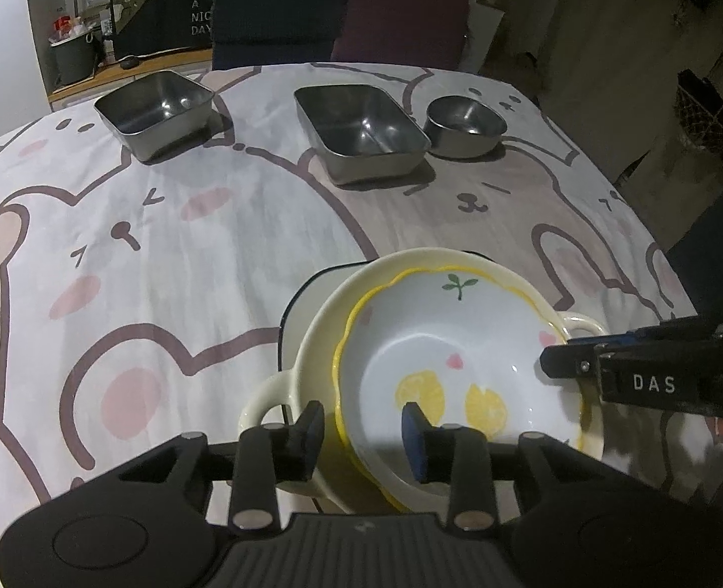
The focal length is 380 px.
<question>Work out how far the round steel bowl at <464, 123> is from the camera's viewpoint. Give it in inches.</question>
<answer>About 17.0 in.</answer>
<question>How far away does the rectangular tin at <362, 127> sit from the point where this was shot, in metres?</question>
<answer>About 0.406 m.</answer>
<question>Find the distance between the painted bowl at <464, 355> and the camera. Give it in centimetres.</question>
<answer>About 21.4 cm.</answer>
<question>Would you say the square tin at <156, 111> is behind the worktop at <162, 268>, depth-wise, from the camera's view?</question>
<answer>Yes.</answer>
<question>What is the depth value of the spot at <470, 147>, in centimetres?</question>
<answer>About 38.5 cm.</answer>
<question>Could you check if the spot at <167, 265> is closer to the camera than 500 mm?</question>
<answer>Yes.</answer>
